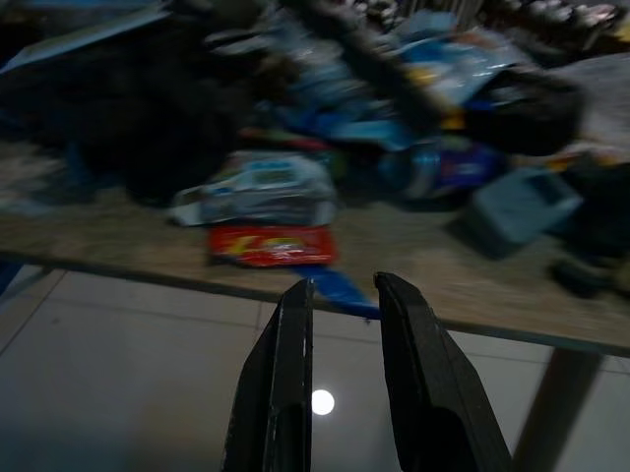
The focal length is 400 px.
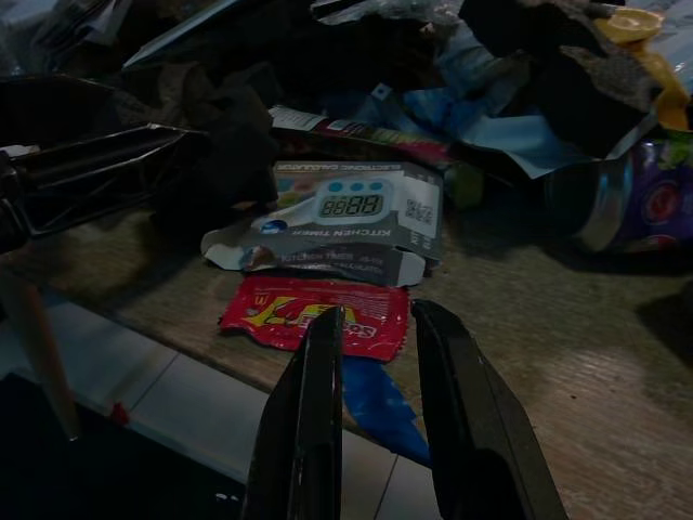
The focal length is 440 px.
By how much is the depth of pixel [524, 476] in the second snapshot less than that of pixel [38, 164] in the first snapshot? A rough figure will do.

21 cm

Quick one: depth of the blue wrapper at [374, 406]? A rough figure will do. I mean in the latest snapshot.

16 cm

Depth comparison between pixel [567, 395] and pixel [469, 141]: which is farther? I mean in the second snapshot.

pixel [469, 141]

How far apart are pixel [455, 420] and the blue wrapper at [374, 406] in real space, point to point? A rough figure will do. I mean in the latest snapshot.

9 cm

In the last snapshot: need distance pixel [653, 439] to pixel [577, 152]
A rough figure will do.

11 cm

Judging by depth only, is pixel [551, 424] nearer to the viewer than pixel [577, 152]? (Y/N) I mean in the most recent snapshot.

Y

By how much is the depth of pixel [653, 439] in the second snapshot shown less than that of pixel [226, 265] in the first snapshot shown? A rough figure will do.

8 cm

